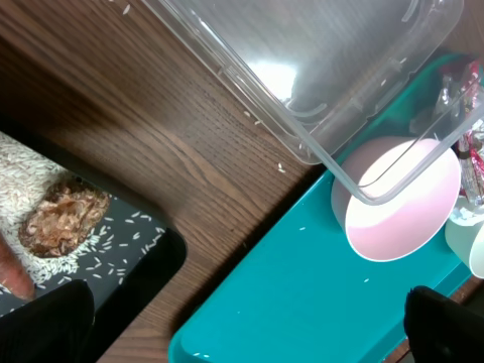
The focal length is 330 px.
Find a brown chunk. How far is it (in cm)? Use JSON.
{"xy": [69, 213], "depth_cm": 21.8}
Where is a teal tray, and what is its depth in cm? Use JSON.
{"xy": [304, 307], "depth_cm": 37.1}
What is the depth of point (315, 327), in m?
0.393
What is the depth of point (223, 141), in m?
0.260
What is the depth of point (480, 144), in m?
0.303
